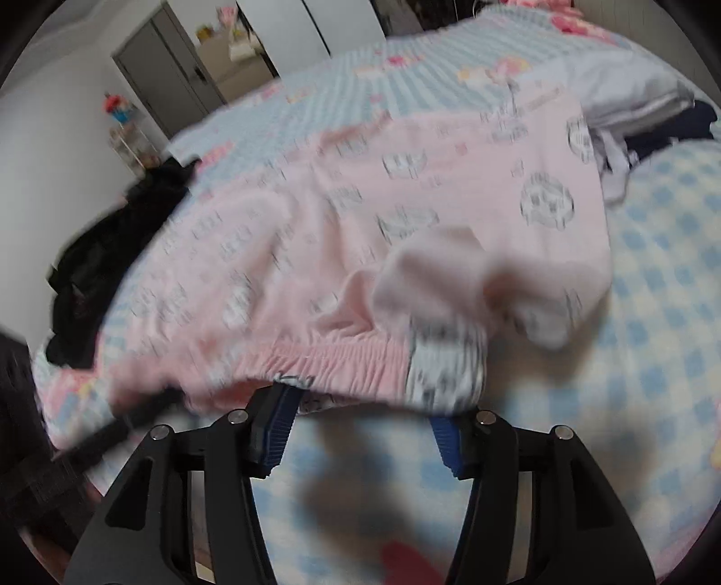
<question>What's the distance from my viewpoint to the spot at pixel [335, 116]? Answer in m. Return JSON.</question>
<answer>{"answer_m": 0.389}</answer>
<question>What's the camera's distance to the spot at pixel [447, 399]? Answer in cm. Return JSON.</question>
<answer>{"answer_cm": 8.2}</answer>
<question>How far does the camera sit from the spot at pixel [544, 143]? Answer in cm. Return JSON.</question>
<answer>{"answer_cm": 14.5}</answer>
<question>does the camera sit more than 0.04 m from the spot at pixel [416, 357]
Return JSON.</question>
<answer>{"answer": true}</answer>
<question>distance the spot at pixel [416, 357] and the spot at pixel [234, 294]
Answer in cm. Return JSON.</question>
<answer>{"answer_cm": 15.7}</answer>
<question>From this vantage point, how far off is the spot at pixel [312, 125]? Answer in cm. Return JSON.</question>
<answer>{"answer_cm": 40.2}</answer>
